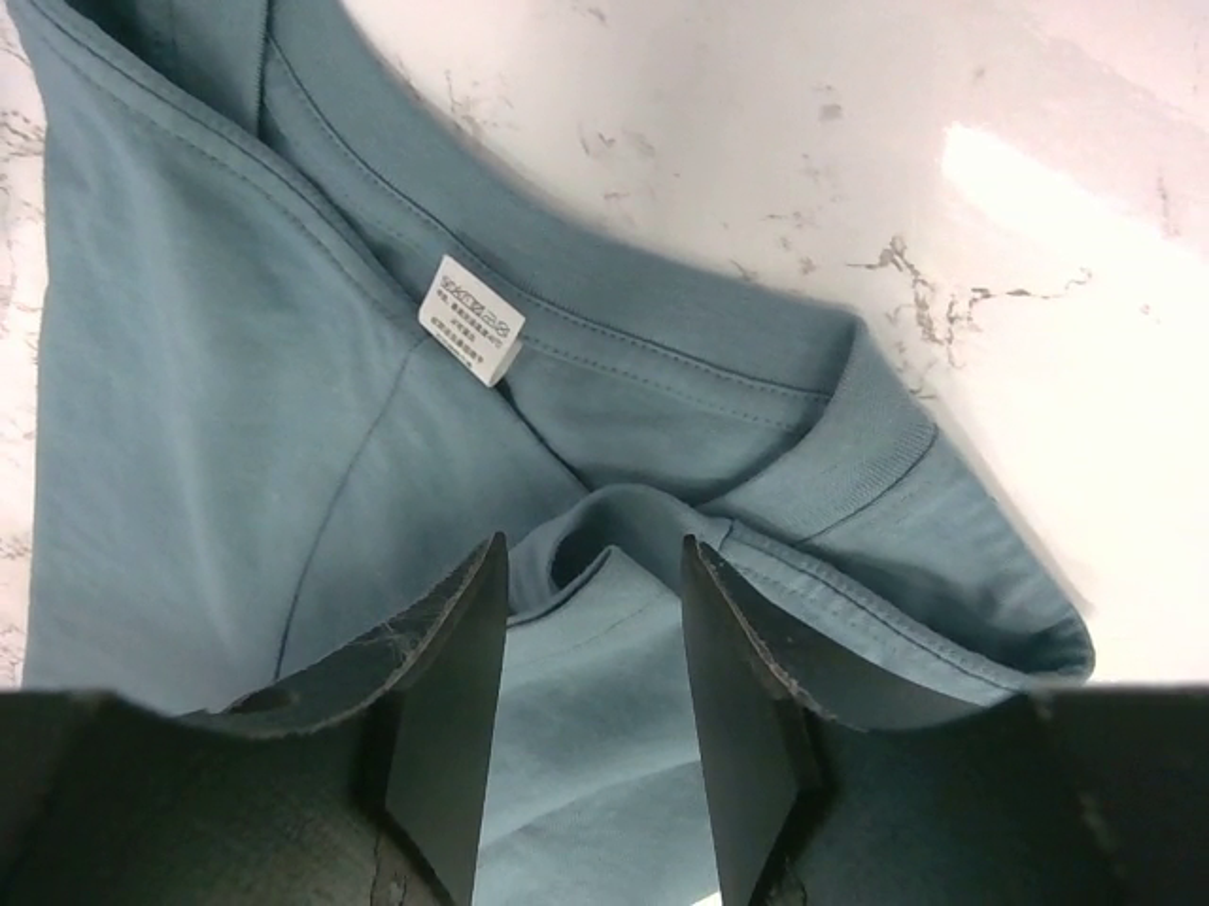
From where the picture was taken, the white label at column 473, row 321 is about 0.169 meters away.
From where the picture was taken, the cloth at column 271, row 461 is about 0.219 meters away.
